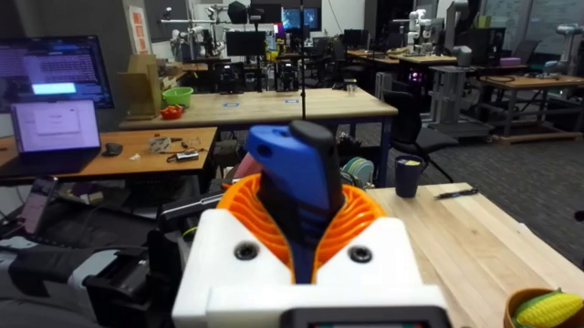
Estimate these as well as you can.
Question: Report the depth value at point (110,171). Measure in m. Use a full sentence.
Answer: Measured from the camera, point (110,171) is 1.033 m away.

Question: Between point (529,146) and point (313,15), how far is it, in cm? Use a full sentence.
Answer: The distance from point (313,15) to point (529,146) is 322.8 cm.

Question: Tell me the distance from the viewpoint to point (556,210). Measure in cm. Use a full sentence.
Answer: The depth of point (556,210) is 218.8 cm.

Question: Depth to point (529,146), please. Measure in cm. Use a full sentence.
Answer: From where the picture was taken, point (529,146) is about 322.7 cm away.

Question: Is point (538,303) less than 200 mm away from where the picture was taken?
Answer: Nope

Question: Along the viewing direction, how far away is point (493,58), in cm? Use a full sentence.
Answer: Point (493,58) has a depth from the camera of 349.4 cm.

